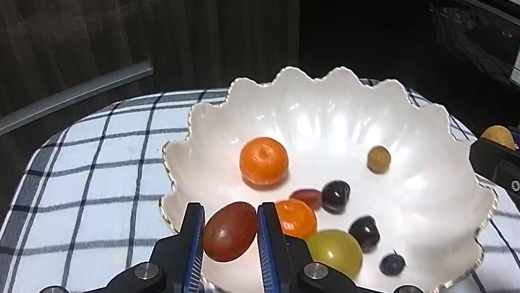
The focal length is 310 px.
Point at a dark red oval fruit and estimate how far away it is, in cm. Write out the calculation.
Location: (229, 230)
Opposite edges: (230, 204), (230, 262)
Size in the image = 262 − 204 = 58 px
Real size ≈ 2.3 cm
Depth = focal length × real size / size in the image = 310 × 2.3 / 58 = 12.3 cm
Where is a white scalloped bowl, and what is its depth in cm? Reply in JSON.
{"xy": [428, 116], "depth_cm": 28.2}
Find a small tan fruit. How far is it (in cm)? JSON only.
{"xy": [378, 157], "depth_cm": 29.2}
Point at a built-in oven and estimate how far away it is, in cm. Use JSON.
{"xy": [428, 29], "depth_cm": 47.5}
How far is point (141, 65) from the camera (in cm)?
67.5
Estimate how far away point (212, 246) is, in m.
0.111
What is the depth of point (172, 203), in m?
0.225
